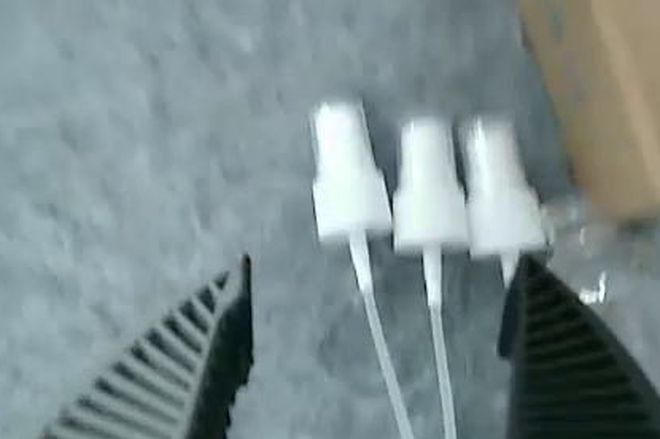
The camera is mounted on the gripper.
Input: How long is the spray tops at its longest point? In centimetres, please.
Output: 3.9 cm
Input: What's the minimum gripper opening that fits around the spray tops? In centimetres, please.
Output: 1.8 cm
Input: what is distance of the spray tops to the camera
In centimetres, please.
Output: 19.6 cm
